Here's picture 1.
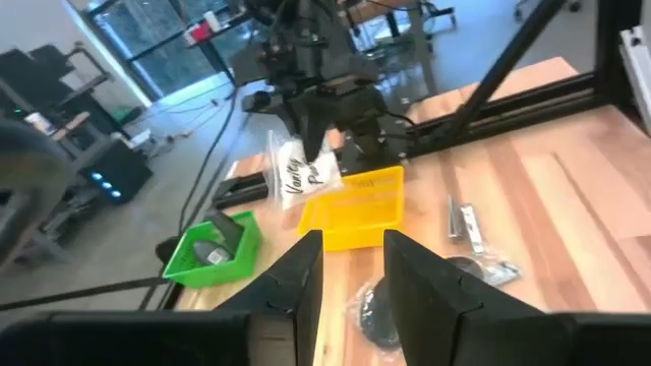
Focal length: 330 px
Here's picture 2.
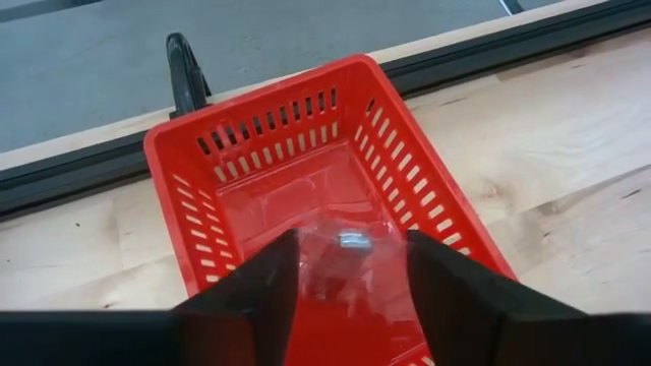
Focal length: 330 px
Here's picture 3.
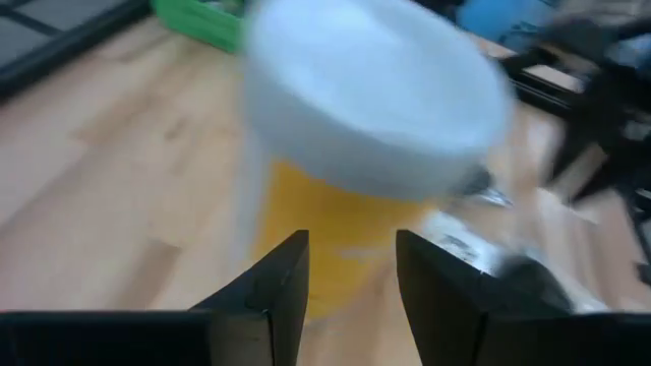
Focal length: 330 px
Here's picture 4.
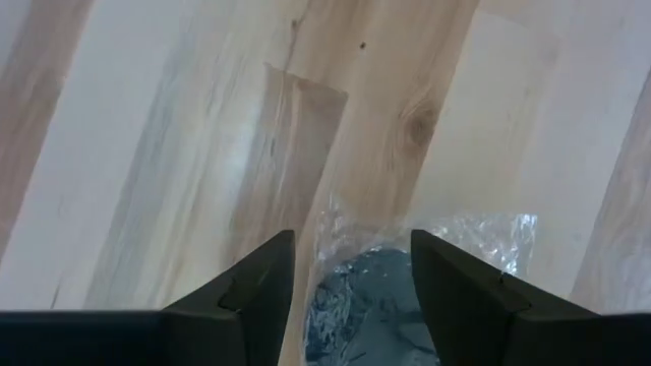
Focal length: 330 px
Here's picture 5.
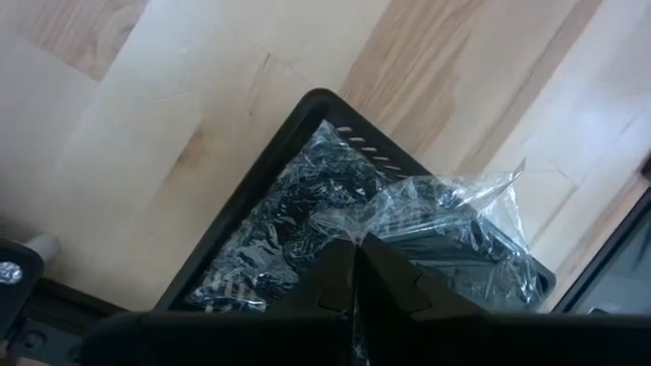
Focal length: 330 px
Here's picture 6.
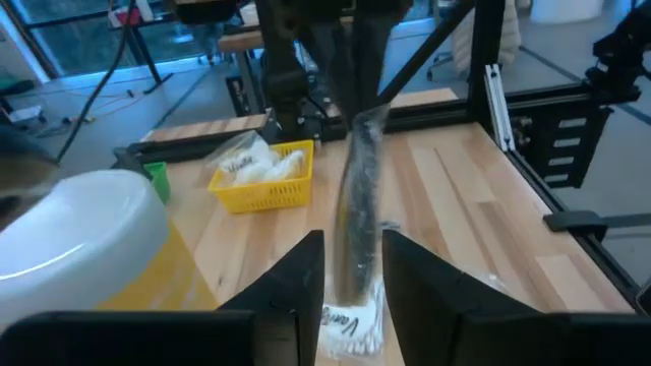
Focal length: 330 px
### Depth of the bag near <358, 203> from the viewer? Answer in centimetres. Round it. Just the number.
14

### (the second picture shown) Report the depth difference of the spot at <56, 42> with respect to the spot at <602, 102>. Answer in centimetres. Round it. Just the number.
111

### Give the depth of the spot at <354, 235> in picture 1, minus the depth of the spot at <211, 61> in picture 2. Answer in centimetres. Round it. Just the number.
-81

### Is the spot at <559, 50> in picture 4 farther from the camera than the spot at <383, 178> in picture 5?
yes

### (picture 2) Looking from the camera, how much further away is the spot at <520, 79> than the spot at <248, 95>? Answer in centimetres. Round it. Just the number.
8

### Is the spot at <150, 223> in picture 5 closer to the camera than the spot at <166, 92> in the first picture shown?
yes

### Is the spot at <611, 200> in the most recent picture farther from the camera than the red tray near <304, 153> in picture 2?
yes

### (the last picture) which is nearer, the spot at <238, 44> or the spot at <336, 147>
spot at <336, 147>

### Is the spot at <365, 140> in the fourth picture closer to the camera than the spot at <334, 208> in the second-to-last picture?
no

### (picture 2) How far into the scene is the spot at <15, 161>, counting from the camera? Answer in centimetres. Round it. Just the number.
18

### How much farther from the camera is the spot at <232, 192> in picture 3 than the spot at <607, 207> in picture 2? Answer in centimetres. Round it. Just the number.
12

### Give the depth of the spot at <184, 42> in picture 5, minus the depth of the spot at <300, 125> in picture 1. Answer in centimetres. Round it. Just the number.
-23

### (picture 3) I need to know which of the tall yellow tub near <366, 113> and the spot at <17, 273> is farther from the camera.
spot at <17, 273>

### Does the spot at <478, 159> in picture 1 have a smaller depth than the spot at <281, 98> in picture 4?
no

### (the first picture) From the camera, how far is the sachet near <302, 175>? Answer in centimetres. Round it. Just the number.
37

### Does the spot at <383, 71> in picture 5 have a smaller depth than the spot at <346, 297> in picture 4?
no

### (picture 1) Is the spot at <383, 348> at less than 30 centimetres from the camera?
no

